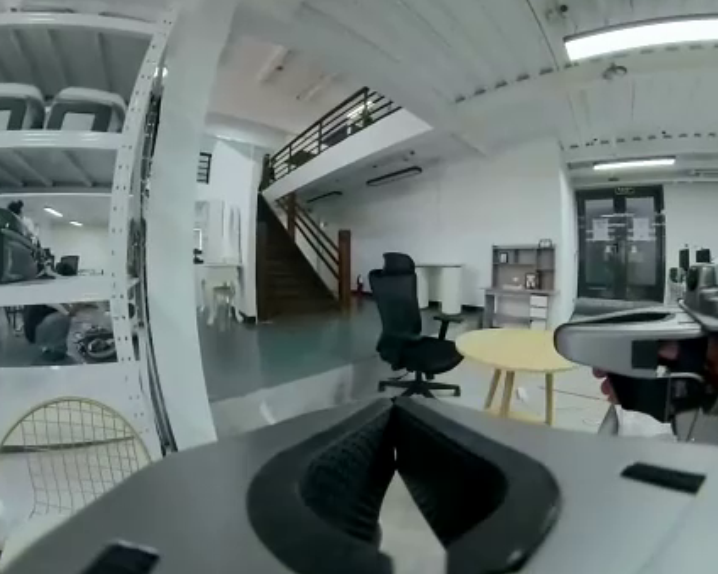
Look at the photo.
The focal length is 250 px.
When the spot at (363, 173) and the spot at (486, 110) are compared by distance to the camera, the closer is the spot at (486, 110).
Given the spot at (456, 87) and the spot at (215, 97), the farther one from the lens is the spot at (215, 97).
The direct distance between the spot at (581, 115) and the spot at (486, 110) works out to 131 cm.
From the viewpoint of this photo, the spot at (581, 115) is 197 cm away.
